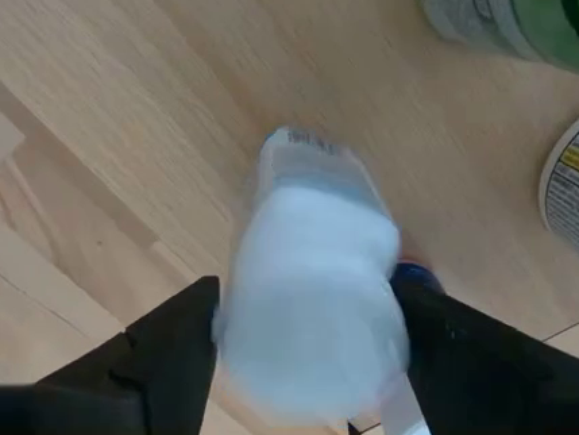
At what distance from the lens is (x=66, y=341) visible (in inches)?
10.20

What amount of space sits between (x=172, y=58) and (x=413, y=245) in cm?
11.9

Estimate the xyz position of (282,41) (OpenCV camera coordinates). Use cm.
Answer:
(-0.2, -6.0, 14.8)

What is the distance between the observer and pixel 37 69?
14.8 cm

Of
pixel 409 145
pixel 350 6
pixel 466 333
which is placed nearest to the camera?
pixel 466 333

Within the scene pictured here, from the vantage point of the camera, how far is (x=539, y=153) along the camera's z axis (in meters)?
0.17

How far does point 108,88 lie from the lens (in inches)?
6.00

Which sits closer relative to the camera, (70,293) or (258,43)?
(258,43)

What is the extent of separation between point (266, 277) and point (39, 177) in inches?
6.88

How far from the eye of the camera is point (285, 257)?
0.303 feet

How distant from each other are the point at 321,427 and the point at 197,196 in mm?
204

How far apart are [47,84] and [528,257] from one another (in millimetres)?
201

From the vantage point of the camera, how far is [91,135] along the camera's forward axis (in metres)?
0.16

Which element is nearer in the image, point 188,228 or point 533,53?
point 533,53

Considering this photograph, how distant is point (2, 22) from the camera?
0.14 meters

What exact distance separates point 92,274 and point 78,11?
0.477 feet

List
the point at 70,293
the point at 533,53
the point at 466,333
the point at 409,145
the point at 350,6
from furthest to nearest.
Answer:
1. the point at 70,293
2. the point at 409,145
3. the point at 350,6
4. the point at 533,53
5. the point at 466,333

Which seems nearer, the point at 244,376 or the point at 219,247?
the point at 244,376

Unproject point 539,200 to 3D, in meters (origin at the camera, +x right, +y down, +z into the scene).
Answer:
(0.093, -0.006, 0.165)

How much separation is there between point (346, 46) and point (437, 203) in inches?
2.79

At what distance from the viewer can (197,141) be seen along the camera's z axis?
16.2 centimetres

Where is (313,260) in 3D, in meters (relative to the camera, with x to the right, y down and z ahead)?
(0.005, 0.009, 0.091)

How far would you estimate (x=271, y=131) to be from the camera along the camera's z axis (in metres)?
0.16
